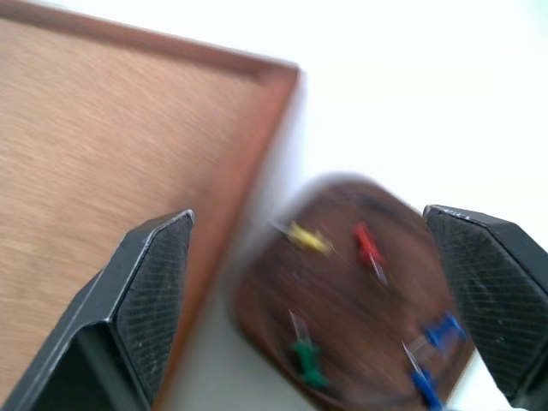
Input: distance camera point (x=32, y=187)
[cm]
Output: 15.8 centimetres
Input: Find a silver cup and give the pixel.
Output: Not in view
Input: From where this photo was taken, how far away is point (x=272, y=194)? [cm]
Output: 16.1 centimetres
Input: Locate any pushpins and estimate the distance from the camera (cm).
Output: (x=368, y=247), 14.5 centimetres
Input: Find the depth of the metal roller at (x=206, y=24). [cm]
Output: Not visible
